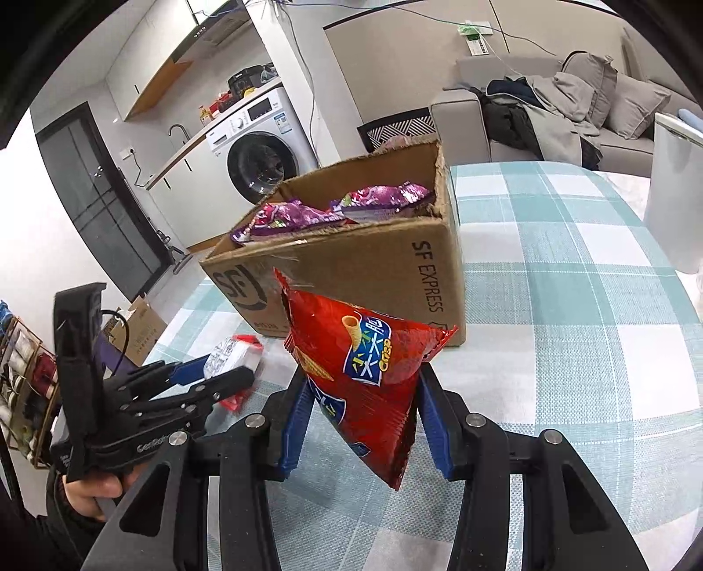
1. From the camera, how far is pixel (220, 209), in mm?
~1826 mm
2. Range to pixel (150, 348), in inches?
~45.3 in
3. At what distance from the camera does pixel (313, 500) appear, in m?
~0.140 m
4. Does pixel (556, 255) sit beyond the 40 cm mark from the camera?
no
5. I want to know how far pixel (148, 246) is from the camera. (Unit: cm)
~194.6 cm
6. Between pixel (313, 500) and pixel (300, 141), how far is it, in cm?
~148.3 cm
